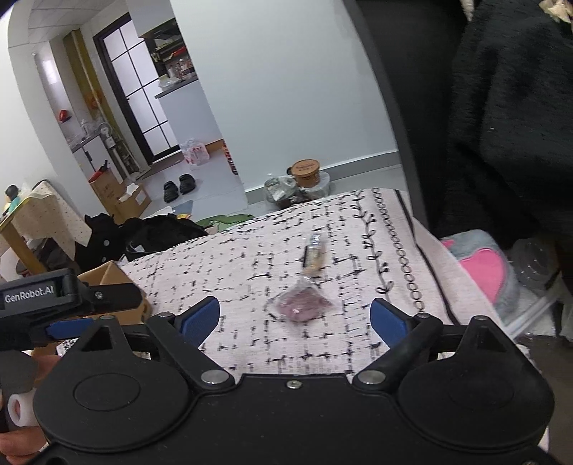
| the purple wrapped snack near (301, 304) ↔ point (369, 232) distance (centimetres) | 11.9 |
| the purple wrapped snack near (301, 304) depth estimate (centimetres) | 24.3 |
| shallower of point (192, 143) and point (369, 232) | point (369, 232) |
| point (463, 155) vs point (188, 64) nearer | point (463, 155) |
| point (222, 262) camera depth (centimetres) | 36.3 |
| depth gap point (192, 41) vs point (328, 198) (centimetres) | 48.9 |
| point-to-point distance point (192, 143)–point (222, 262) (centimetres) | 210.3 |
